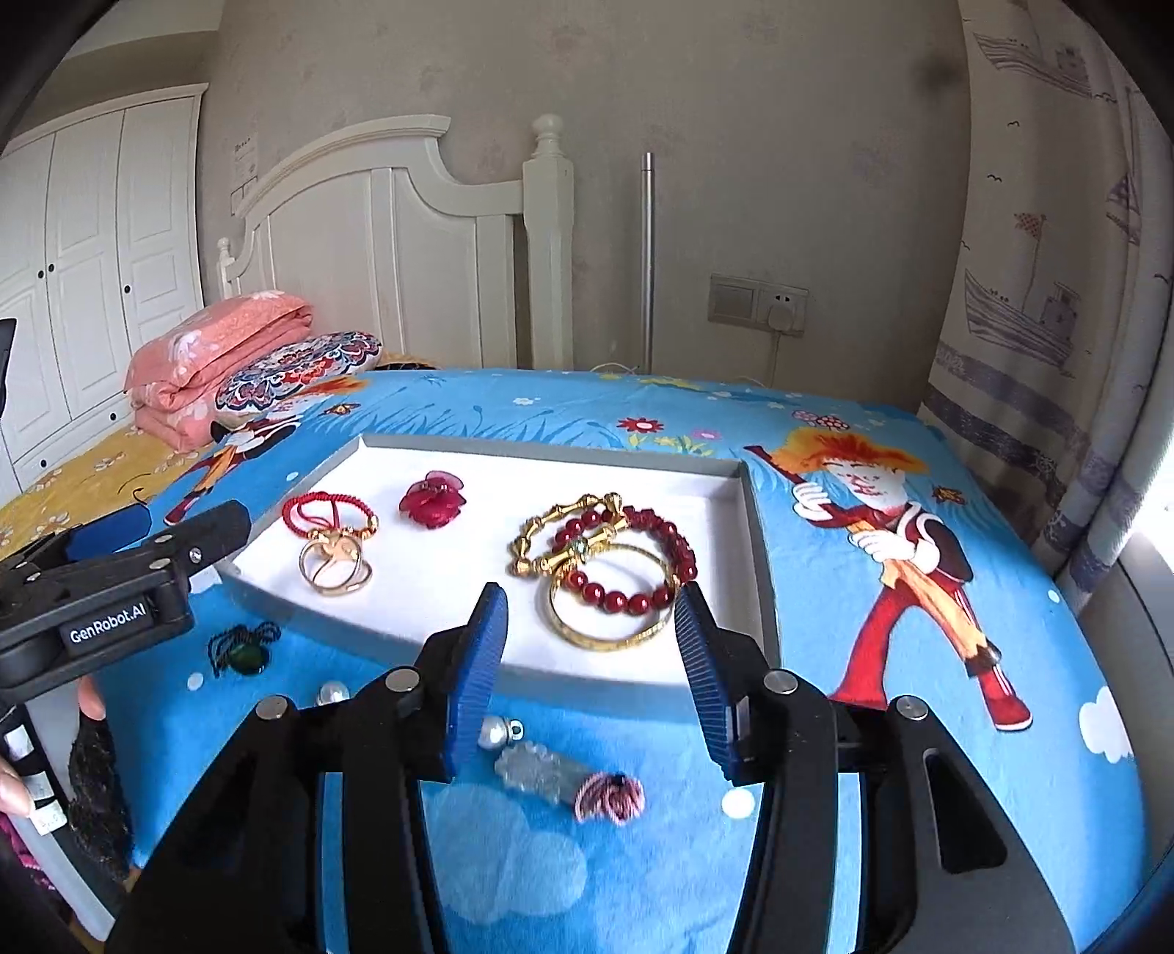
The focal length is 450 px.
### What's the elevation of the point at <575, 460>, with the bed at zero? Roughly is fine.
Approximately 2 cm.

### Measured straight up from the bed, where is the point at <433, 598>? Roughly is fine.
Approximately 0 cm.

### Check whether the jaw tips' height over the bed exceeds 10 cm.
No.

